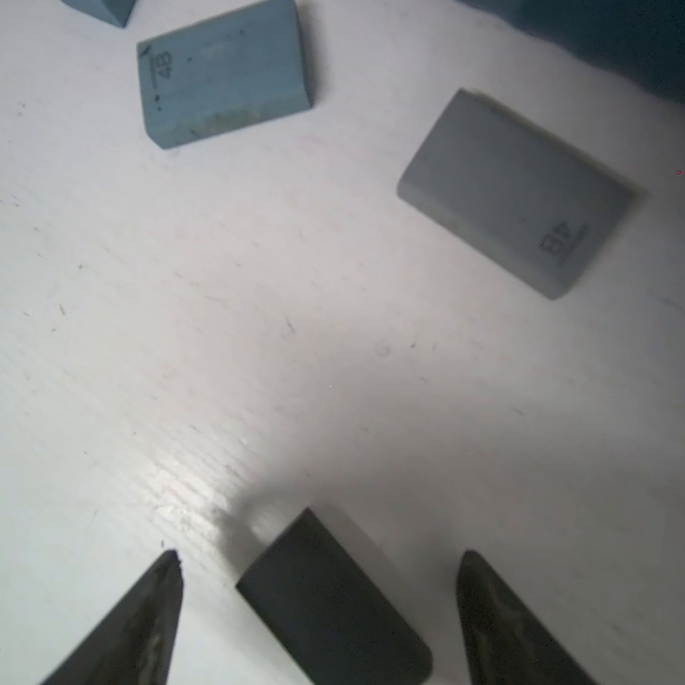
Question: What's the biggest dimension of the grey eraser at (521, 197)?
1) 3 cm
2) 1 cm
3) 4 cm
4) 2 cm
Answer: 3

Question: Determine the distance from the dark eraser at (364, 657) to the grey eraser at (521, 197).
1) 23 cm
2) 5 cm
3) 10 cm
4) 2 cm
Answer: 3

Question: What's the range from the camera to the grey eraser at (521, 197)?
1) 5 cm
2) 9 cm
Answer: 2

